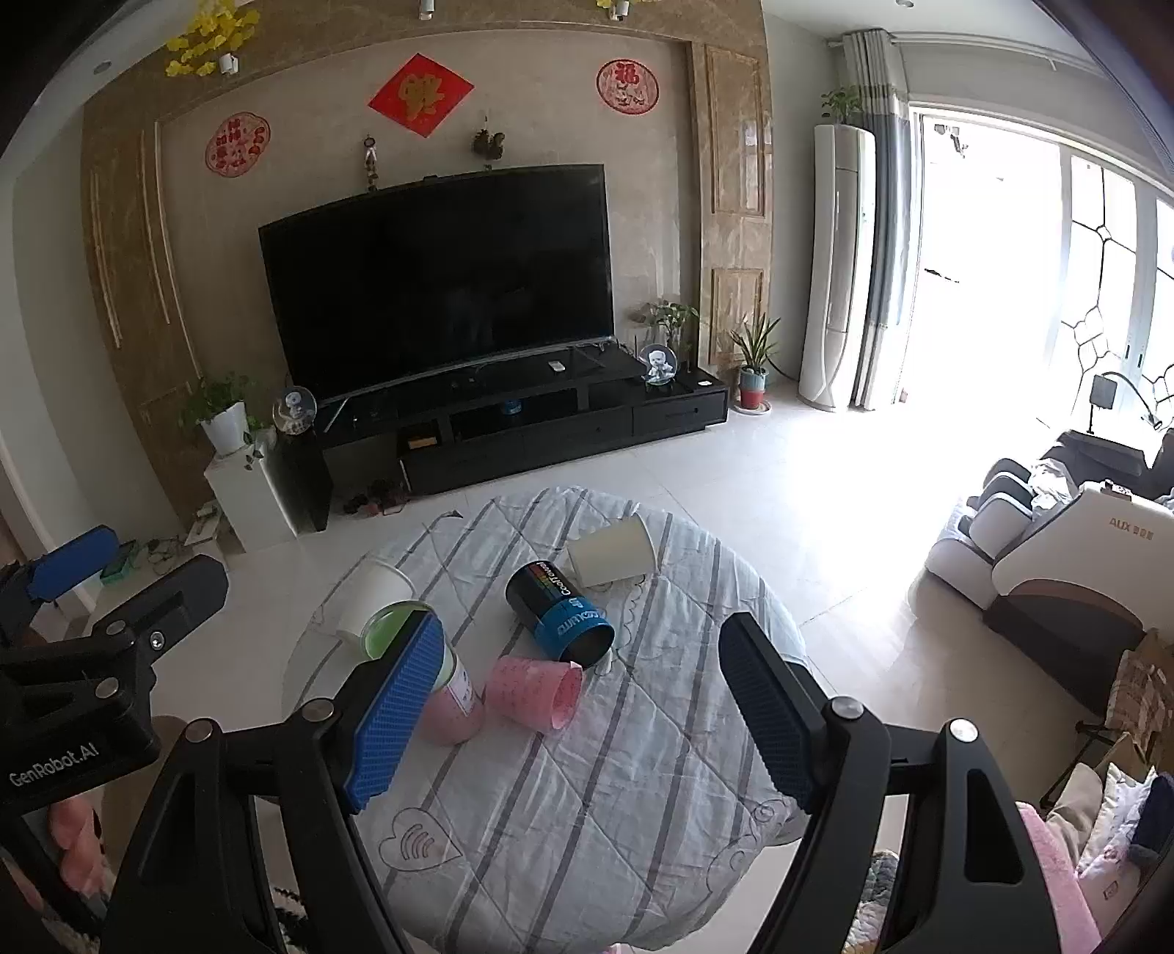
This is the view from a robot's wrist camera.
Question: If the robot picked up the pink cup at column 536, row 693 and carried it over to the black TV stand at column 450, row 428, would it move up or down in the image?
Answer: Up.

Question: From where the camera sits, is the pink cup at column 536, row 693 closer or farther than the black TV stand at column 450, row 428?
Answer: Closer.

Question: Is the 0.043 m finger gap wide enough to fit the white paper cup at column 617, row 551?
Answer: No.

